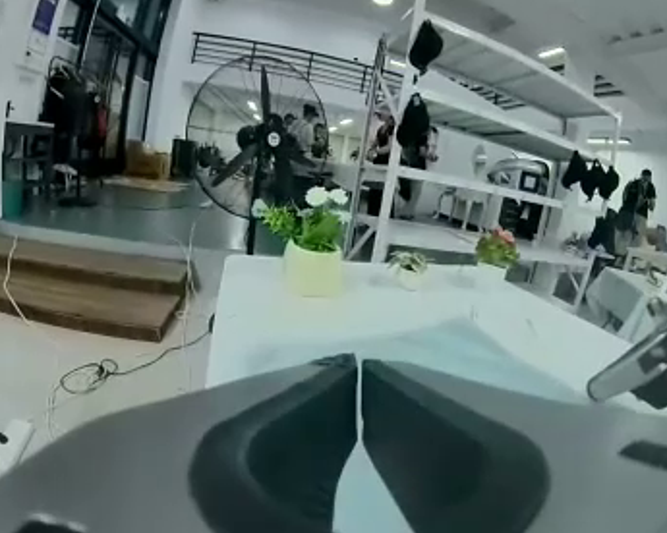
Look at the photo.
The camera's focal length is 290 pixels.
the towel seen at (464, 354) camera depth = 1.2 ft.
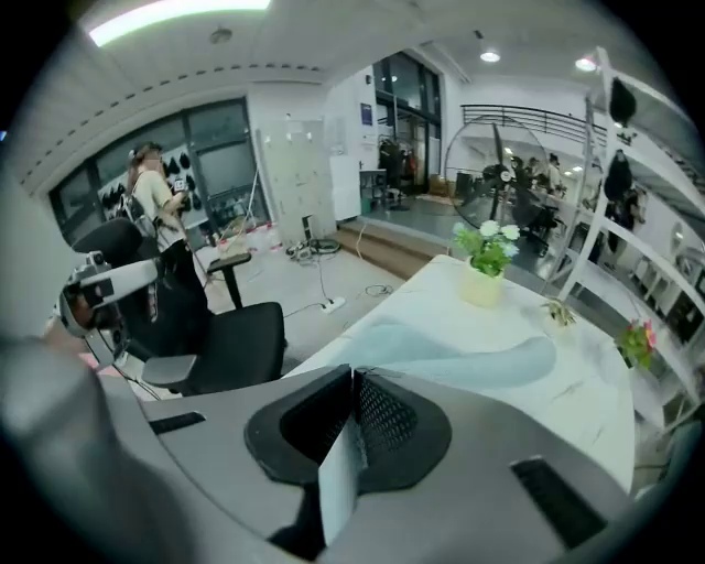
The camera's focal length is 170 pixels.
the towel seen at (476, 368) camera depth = 0.7 ft.
